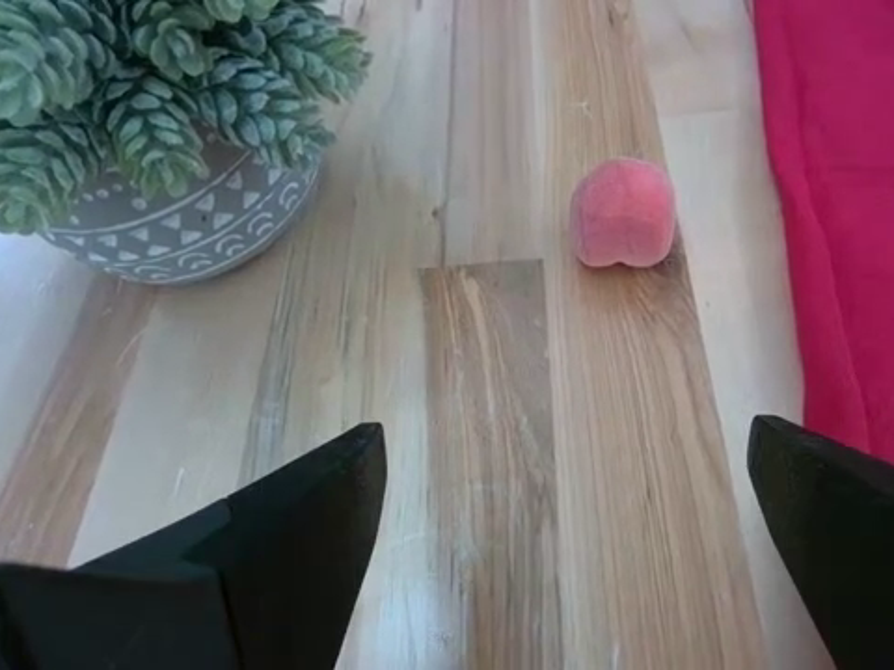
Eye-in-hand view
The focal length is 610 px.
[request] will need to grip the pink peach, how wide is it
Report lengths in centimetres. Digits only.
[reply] 3.0
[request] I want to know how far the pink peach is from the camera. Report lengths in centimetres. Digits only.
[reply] 17.1
